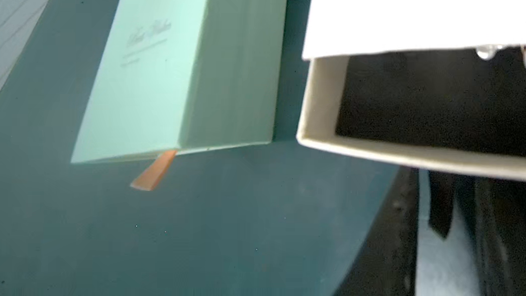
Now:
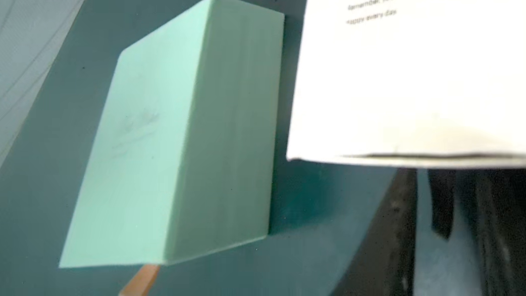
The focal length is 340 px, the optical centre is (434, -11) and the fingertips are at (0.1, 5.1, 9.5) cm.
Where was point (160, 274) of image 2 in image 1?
[171, 166]
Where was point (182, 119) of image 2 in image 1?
[195, 25]
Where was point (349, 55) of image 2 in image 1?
out of view
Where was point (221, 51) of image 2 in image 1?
out of view
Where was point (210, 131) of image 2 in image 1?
[221, 40]
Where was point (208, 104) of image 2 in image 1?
[220, 15]
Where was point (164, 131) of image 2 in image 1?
[177, 37]
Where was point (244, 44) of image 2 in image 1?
out of view
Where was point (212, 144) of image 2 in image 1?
[223, 52]
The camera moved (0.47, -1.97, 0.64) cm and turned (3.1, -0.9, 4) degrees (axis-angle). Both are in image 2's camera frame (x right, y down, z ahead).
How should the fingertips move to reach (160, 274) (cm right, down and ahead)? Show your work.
Match in image 1: (171, 166)
Lens distortion: small, but non-square pixels can throw off triangulation
Estimated depth ≈ 17.2 cm
Right of the camera ≈ -14.0 cm
Down from the camera ≈ 13.5 cm
Offset = (right, down, depth) − fingertips = (-14.0, 13.5, 17.2) − (0.1, 5.1, 9.5) = (-14.1, 8.4, 7.7) cm
Is that point where the fingertips would close? no
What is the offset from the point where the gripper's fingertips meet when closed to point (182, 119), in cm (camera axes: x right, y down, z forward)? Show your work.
Match in image 1: (195, 25)
Lens distortion: small, but non-square pixels can throw off triangulation
Estimated depth ≈ 13.5 cm
Right of the camera ≈ -10.1 cm
Down from the camera ≈ 4.9 cm
Offset = (right, down, depth) − fingertips = (-10.1, 4.9, 13.5) − (0.1, 5.1, 9.5) = (-10.2, -0.2, 4.0) cm
Is that point where the fingertips would close? no
